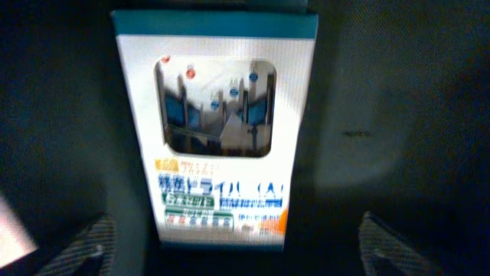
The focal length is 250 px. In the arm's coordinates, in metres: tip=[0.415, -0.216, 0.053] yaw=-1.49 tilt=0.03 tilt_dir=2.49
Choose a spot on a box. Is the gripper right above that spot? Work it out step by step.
Box: pixel (217, 64)
Spot straight below the gripper: (245, 177)
Gap right in the image ~ -0.012 m
Gap up in the image ~ 0.054 m
Image right, in the arm's axes = (cos(yaw), sin(yaw)) = (cos(-1.49), sin(-1.49)) = (0.081, -0.997)
Image up, in the arm's axes = (-sin(yaw), cos(yaw)) = (0.997, 0.081)
Move = gap right * image right + gap up * image up = -0.012 * (0.081, -0.997) + 0.054 * (0.997, 0.081) = (0.053, 0.016) m
Goal = tip + move = (0.415, -0.216) + (0.053, 0.016) = (0.468, -0.200) m
Length of the move = sqrt(0.053**2 + 0.016**2) = 0.055 m
Lined up (within 0.02 m)? 0.055 >= 0.02, so no
